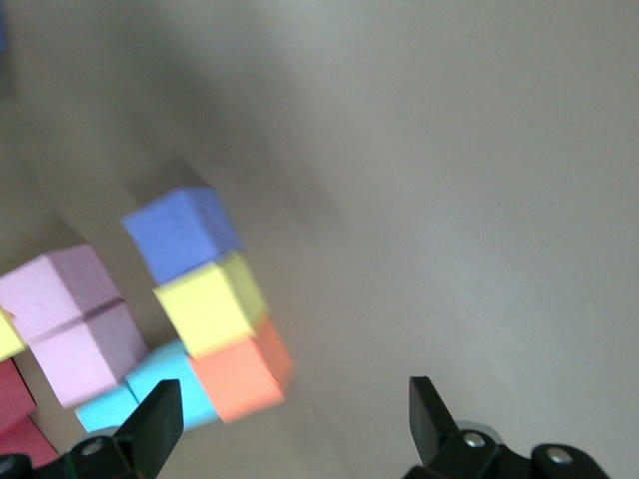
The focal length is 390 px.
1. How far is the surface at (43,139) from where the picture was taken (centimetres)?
36.4 centimetres
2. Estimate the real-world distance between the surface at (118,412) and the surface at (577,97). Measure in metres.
0.481 metres
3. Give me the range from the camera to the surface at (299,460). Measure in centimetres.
39.9 centimetres
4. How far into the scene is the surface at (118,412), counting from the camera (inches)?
13.3 inches
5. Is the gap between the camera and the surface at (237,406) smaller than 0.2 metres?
No
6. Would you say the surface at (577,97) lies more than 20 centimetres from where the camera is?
Yes
